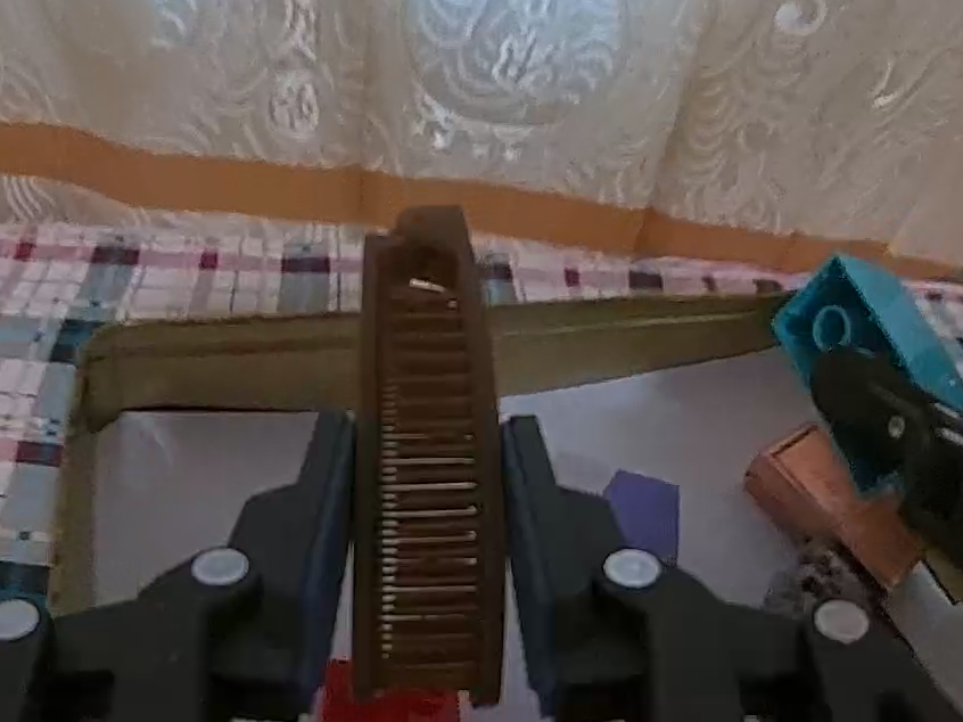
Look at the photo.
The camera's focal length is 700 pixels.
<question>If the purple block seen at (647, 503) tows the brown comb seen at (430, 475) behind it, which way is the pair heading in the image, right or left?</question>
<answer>Right</answer>
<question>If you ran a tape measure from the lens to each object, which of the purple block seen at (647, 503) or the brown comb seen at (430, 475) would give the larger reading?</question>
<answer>The purple block</answer>
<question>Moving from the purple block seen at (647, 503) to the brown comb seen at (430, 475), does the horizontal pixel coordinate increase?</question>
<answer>No</answer>
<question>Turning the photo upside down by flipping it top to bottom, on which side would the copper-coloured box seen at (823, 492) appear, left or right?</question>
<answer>Right</answer>
